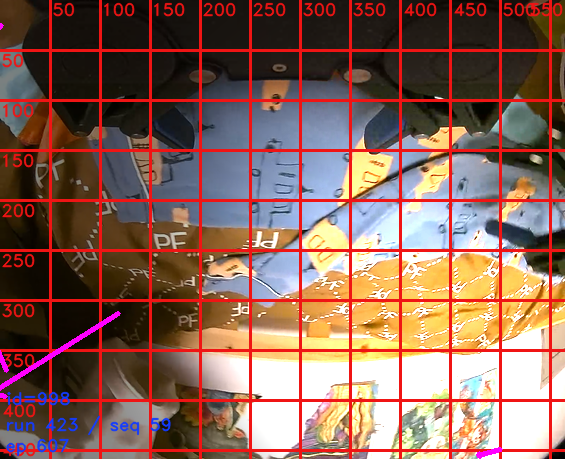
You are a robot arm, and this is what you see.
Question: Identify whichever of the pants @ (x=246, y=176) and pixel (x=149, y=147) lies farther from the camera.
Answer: the pants @ (x=246, y=176)

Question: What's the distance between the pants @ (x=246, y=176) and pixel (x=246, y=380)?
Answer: 0.472 metres

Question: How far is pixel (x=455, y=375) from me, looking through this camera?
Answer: 0.547 metres

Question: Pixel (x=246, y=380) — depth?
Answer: 0.487 metres

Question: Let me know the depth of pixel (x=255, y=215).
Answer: 0.256 metres

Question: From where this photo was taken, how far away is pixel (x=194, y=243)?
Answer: 0.268 metres

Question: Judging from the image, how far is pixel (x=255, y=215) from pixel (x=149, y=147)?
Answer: 0.122 metres

